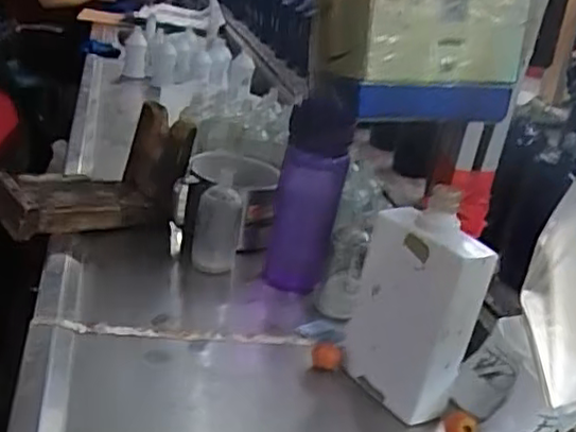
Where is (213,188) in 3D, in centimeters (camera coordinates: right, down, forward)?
(-8.9, -3.1, 81.4)

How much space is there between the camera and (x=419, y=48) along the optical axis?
0.56 metres

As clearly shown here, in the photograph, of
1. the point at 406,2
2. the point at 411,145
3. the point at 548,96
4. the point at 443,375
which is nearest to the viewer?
the point at 406,2

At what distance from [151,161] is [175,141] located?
8.5 centimetres

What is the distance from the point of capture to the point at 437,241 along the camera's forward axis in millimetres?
597

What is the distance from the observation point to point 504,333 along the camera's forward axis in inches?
26.16

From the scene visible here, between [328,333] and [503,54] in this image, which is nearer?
[503,54]

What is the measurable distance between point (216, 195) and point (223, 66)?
0.97 meters

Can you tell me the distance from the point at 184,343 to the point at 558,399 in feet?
1.20

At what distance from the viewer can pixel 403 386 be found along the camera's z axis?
0.64m

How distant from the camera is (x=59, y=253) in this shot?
83.9 cm

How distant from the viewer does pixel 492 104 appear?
60.6 centimetres

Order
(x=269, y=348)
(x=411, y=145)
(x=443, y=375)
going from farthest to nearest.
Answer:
(x=411, y=145)
(x=269, y=348)
(x=443, y=375)

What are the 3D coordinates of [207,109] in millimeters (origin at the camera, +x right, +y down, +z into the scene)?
(-140, -178, 1182)

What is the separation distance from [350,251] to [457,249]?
21.0 cm

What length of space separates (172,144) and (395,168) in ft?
1.70

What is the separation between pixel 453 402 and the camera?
672mm

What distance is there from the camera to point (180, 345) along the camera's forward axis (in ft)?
2.26

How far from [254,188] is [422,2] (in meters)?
0.40

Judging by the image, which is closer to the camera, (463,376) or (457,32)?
(457,32)

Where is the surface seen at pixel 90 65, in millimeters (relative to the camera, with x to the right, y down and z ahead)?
(-557, -420, 1931)

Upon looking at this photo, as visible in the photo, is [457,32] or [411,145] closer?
[457,32]

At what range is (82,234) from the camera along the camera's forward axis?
2.828ft
